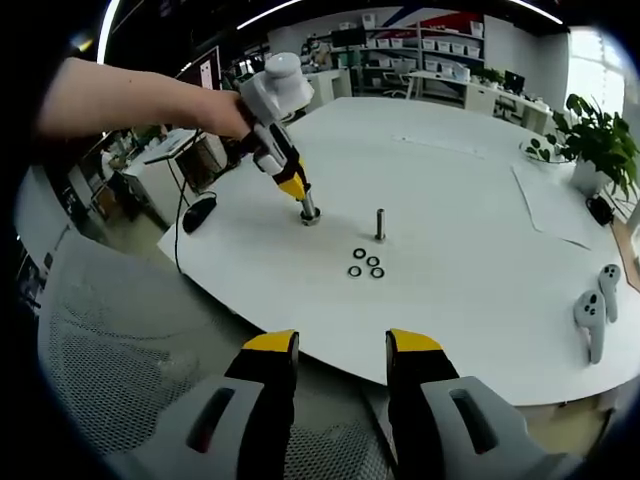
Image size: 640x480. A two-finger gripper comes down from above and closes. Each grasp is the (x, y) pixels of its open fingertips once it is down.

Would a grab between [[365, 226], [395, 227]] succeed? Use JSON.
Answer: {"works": true}

